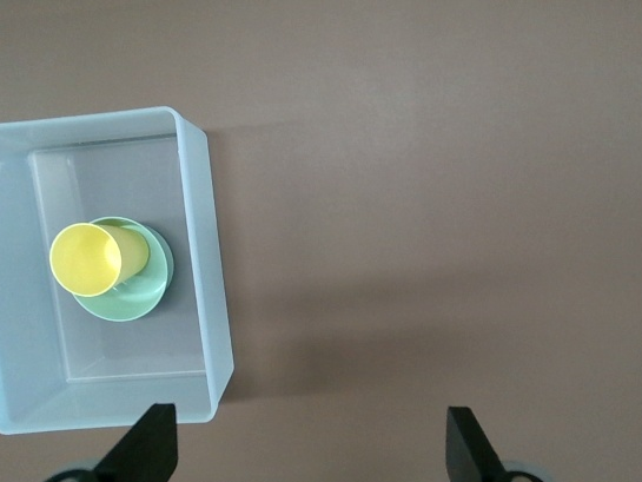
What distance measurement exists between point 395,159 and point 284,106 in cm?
14.3

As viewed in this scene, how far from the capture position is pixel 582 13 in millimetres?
492

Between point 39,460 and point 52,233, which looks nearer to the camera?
point 52,233

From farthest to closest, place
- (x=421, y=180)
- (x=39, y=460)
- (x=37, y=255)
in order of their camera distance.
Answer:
(x=39, y=460) → (x=37, y=255) → (x=421, y=180)

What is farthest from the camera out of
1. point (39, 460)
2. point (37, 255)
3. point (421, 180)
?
point (39, 460)

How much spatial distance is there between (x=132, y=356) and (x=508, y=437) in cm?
48.5

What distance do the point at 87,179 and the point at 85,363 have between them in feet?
0.771

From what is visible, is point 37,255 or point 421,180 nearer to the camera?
point 421,180

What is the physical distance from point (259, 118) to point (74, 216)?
261mm

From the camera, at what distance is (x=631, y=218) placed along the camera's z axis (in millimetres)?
513

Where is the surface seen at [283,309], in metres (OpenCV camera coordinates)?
(-0.046, 0.084, 0.564)

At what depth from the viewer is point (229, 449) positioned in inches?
23.37

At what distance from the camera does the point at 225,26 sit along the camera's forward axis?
53.1 cm

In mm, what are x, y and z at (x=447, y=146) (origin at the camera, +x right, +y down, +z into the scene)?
(146, -109, 523)

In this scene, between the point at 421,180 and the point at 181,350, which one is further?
the point at 181,350

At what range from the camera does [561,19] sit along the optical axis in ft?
1.624

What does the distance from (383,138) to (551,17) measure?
23.0 cm

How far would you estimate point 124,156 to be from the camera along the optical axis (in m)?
0.560

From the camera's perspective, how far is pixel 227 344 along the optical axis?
0.556 m

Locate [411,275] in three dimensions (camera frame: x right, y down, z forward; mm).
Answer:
(109, 41, 545)

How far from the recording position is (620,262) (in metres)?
0.520

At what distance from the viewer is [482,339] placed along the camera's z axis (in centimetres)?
54.6

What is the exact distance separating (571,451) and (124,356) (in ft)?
1.895
